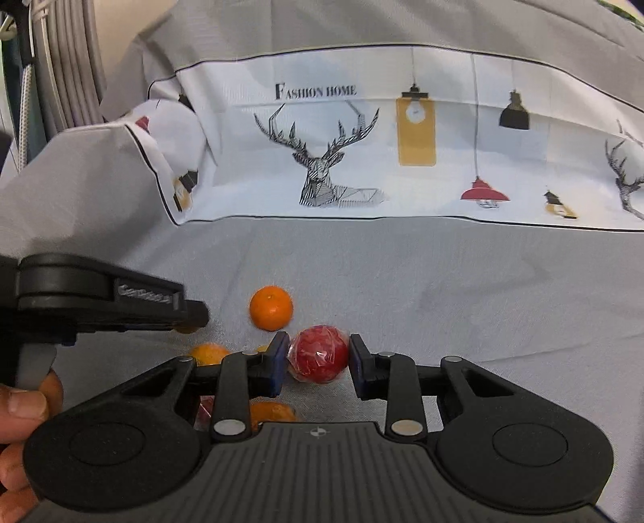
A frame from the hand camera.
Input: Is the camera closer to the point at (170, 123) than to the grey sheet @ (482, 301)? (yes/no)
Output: no
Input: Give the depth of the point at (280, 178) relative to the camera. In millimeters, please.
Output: approximately 460 mm
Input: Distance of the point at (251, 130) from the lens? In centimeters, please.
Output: approximately 43.3 cm
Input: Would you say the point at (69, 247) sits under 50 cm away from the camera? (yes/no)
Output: yes
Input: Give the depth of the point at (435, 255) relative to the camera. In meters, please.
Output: approximately 0.310 m
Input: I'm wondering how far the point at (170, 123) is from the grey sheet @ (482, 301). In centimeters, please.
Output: approximately 47.5 cm
